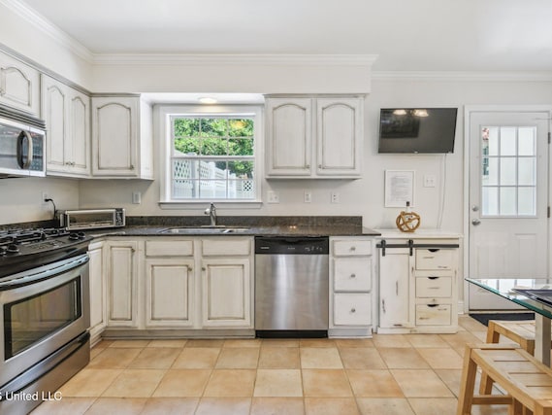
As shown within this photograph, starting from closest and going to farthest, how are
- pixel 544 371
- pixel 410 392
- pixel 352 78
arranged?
1. pixel 544 371
2. pixel 410 392
3. pixel 352 78

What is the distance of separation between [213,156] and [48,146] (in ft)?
4.78

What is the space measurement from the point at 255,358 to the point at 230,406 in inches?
24.3

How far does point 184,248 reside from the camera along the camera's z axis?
2935 mm

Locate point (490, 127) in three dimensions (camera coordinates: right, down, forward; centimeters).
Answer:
(224, -83, 356)

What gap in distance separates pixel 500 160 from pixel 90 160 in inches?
158

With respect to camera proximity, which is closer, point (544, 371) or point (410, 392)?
point (544, 371)

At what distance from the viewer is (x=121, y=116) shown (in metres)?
3.22

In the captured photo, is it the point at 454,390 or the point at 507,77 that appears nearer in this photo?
the point at 454,390

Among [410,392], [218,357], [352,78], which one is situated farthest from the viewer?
[352,78]

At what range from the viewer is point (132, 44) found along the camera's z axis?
2989 millimetres

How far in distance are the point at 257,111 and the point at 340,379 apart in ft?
8.40

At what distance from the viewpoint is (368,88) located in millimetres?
3140

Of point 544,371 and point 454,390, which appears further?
point 454,390

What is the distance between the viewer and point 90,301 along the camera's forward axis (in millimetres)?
2714

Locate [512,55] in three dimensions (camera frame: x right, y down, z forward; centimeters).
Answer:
(218, -140, 314)

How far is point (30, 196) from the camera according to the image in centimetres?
288

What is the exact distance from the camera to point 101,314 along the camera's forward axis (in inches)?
113

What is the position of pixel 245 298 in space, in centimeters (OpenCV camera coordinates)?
(-25, 76, 292)

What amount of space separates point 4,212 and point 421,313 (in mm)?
3405

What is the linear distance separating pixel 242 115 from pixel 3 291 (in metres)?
2.50

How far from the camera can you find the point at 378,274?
3.02 metres

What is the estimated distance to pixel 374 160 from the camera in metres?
3.58
